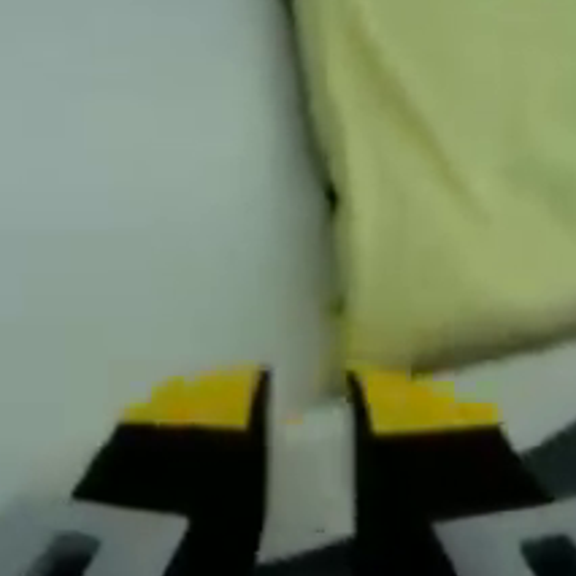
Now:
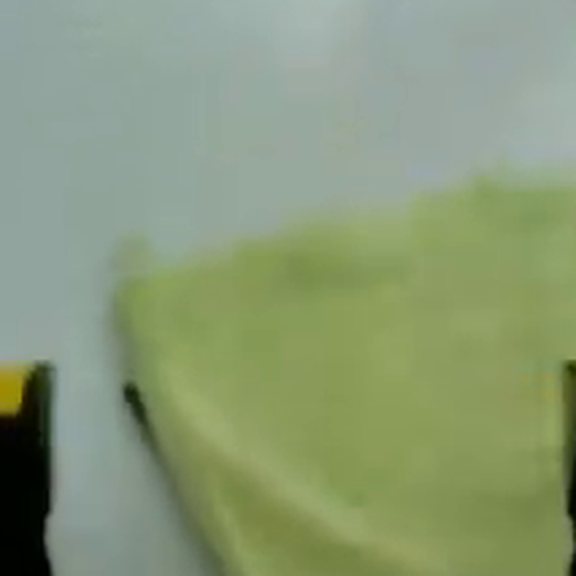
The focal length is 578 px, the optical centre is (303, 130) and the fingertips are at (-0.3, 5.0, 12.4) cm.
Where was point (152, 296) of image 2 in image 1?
out of view
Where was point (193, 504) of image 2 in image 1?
[300, 6]
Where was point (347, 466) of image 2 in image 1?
[432, 59]
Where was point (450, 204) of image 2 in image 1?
out of view
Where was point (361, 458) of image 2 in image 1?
[444, 62]
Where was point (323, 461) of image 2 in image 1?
[409, 45]
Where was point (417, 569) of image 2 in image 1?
[468, 177]
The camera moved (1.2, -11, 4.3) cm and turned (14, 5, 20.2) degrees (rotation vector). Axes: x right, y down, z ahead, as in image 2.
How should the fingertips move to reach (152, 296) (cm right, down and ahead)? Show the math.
Same point in image 1: out of view, so can't triangulate
Depth ≈ 21.6 cm
Right of the camera ≈ -6.0 cm
Down from the camera ≈ 6.6 cm
Offset = (right, down, depth) - fingertips = (-6.0, 6.6, 21.6) - (-0.3, 5.0, 12.4) = (-5.7, 1.6, 9.2) cm
Between the fingers? no
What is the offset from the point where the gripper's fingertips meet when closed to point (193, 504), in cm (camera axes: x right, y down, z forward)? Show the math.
Same point in image 1: (300, 6)
Lens distortion: too large to triangulate
Depth ≈ 15.9 cm
Right of the camera ≈ -3.7 cm
Down from the camera ≈ 12.4 cm
Offset = (right, down, depth) - fingertips = (-3.7, 12.4, 15.9) - (-0.3, 5.0, 12.4) = (-3.4, 7.4, 3.5) cm
Between the fingers? no
